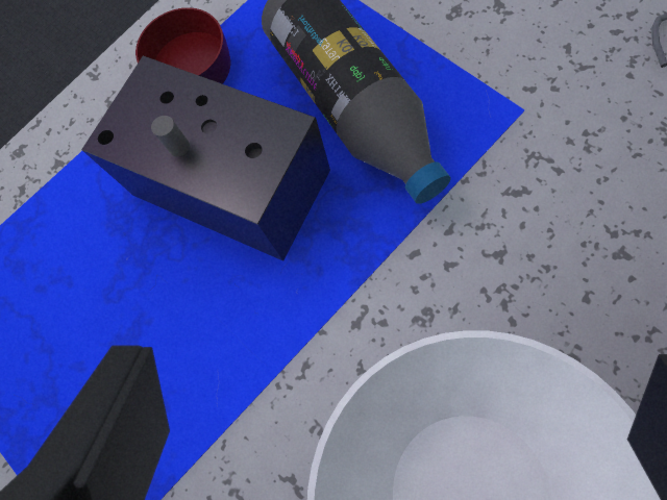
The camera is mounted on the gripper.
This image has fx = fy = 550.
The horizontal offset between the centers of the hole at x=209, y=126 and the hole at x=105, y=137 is 7.4 centimetres.
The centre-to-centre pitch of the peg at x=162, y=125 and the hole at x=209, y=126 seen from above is 2.4 centimetres.
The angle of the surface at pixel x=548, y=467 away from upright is 35 deg.
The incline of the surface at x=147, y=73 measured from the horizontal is 0 deg.
